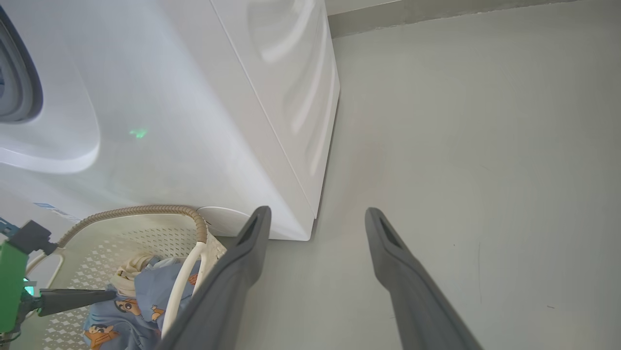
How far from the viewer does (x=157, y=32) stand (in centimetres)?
13.0

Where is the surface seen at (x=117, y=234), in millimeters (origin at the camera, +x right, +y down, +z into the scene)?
(-316, 95, 386)

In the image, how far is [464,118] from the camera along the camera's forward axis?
449mm

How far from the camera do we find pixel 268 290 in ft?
1.161

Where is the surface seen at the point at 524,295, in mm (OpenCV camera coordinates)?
(248, 137, 267)

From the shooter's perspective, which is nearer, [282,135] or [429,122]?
[282,135]

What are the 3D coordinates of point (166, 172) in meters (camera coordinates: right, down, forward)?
(-0.157, -0.004, 0.260)

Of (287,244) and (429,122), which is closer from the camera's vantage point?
(287,244)

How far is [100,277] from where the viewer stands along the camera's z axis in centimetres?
38.6

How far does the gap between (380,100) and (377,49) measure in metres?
0.238

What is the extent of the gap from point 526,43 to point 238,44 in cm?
69.2

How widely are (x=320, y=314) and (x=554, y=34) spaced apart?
2.600 feet

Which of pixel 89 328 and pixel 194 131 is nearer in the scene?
pixel 194 131

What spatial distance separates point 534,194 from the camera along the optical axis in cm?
33.1

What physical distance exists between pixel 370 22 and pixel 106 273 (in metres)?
0.886

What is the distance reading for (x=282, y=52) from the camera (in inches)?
10.55

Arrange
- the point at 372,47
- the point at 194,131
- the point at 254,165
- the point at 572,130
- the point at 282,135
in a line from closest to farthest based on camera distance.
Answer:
the point at 194,131 → the point at 254,165 → the point at 282,135 → the point at 572,130 → the point at 372,47

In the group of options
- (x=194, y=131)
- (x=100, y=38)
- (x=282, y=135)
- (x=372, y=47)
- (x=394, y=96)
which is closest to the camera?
(x=100, y=38)

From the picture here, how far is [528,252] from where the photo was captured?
0.292 meters

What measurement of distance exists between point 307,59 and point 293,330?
1.244 feet

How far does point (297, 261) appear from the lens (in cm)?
36.9

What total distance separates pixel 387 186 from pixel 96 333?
0.448 metres

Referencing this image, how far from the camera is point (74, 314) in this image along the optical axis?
0.346 m
